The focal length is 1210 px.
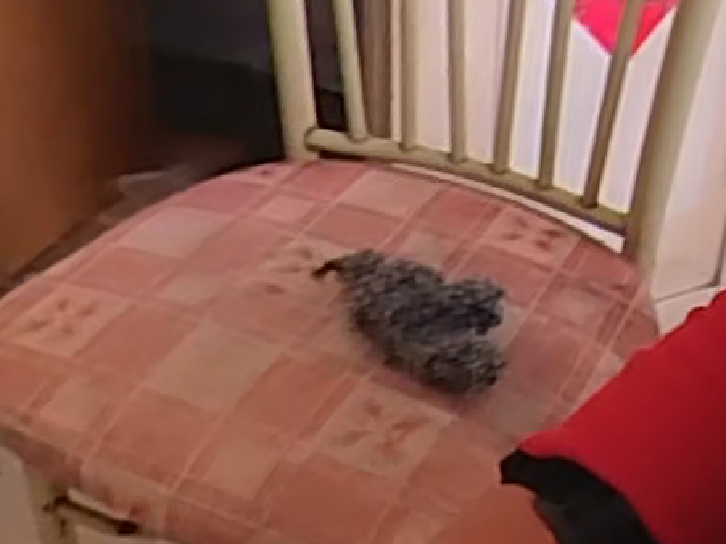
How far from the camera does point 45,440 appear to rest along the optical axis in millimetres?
678

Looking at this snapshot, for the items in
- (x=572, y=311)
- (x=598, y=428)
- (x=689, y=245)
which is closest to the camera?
(x=598, y=428)

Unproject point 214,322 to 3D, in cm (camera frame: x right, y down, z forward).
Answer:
(-8.9, 3.1, 73.2)

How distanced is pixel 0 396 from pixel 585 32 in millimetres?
663

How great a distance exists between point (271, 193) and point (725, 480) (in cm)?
51.2

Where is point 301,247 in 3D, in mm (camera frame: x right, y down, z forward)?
(-40, -16, 803)

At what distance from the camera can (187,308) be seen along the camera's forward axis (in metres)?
0.745

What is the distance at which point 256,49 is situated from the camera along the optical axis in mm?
1705

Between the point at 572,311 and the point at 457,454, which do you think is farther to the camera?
the point at 572,311

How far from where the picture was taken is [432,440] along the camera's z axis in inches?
25.62

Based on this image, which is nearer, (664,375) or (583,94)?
(664,375)

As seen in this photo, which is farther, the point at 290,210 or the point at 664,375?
the point at 290,210

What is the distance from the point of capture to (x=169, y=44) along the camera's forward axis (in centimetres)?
167.0

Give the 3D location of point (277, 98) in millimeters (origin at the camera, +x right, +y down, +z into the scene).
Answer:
(-126, -257, 1820)

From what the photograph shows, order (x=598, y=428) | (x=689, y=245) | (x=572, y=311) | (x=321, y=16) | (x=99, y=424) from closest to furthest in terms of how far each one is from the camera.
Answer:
(x=598, y=428), (x=99, y=424), (x=572, y=311), (x=689, y=245), (x=321, y=16)

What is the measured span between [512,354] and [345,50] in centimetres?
103.2

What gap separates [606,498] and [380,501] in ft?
0.717

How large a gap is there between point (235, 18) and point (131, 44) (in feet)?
0.474

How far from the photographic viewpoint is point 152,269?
788 mm

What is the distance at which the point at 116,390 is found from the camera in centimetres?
69.4

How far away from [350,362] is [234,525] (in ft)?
0.399

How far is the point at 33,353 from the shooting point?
725 mm

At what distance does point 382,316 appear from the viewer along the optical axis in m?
0.682
